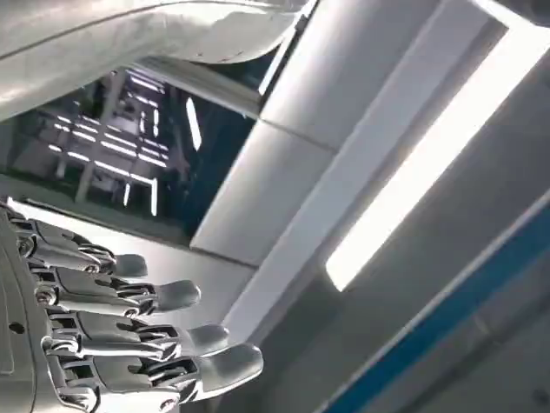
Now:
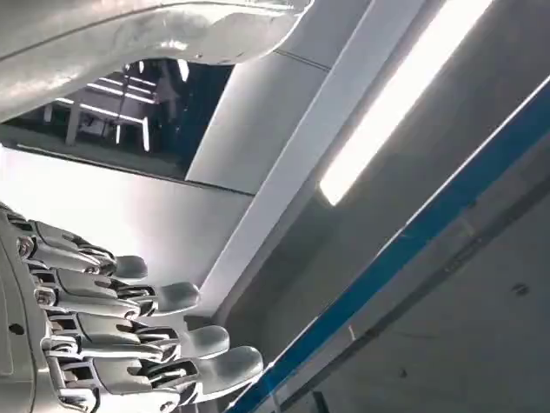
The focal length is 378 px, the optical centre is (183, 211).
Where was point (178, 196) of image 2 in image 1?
[180, 262]
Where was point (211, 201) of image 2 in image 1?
[213, 270]
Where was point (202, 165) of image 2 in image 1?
[208, 233]
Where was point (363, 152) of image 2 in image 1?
[371, 239]
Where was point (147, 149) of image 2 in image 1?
[154, 212]
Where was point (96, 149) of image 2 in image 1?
[104, 210]
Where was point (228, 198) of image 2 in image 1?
[230, 268]
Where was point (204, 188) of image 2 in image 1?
[207, 257]
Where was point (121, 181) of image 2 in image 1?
[124, 243]
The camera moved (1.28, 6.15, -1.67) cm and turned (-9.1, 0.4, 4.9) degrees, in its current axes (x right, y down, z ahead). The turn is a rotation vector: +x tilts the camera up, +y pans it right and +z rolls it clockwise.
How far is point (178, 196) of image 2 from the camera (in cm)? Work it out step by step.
Same point in image 1: (180, 262)
Lens distortion: small
Corrected for the turn = (180, 262) rotated by (9.1, -0.4, -4.9) degrees = (179, 202)
Disparity in y = 202 - 196 = 6 px, too small to triangulate
Depth by eye ≈ 362.3 cm
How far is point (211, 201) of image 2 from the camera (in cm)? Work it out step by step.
Same point in image 1: (213, 270)
Lens distortion: small
Corrected for the turn = (213, 270) rotated by (9.1, -0.4, -4.9) degrees = (212, 207)
Disparity in y = 207 - 201 = 6 px, too small to triangulate
Depth by eye ≈ 369.9 cm
